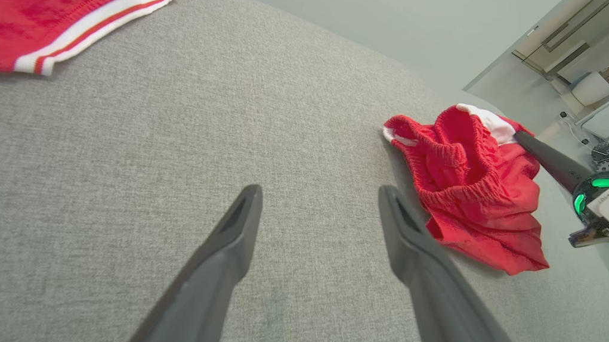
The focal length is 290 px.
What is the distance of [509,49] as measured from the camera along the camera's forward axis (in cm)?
80.5

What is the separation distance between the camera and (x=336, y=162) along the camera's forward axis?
227 millimetres

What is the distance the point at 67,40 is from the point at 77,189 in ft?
0.321

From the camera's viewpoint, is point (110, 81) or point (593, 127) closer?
point (110, 81)

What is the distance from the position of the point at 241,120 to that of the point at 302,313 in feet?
0.426

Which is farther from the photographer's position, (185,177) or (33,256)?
(185,177)

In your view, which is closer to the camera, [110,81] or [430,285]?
[430,285]

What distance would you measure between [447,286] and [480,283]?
0.743 ft

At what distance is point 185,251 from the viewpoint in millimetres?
145

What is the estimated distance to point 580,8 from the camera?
2.750 m

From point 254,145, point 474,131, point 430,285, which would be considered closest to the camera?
point 430,285

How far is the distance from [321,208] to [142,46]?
16.5 cm

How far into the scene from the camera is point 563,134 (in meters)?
2.538

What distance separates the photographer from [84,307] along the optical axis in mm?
119

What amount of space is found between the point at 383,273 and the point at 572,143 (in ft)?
10.800

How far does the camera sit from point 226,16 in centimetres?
27.6

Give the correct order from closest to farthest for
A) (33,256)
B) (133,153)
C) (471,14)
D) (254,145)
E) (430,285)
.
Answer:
(430,285) → (33,256) → (133,153) → (254,145) → (471,14)

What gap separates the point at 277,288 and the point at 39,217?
11.6 centimetres

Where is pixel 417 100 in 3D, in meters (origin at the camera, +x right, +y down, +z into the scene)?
(0.148, -0.093, 0.377)

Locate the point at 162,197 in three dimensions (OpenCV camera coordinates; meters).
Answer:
(-0.074, 0.014, 0.152)

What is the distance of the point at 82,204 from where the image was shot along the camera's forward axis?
0.134 metres

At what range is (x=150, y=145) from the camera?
6.43 inches

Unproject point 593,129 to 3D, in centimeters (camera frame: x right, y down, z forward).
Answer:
(282.3, -40.8, 266.3)
